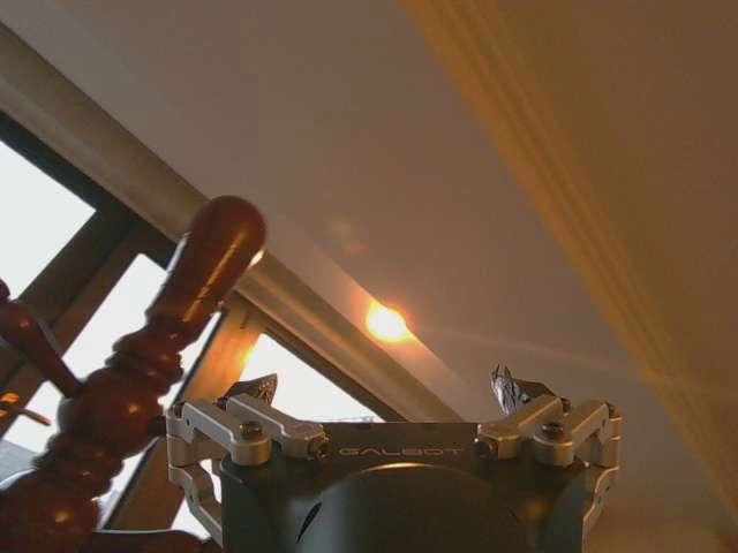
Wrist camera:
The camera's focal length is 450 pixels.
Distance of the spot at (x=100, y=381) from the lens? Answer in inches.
14.8 in
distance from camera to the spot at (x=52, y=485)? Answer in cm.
33.5 cm
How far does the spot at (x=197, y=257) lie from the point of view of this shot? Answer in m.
0.462 m
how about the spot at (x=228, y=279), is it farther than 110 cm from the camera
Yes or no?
no
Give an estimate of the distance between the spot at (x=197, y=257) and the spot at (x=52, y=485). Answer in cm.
22.6 cm
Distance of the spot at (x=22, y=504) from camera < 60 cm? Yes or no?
yes
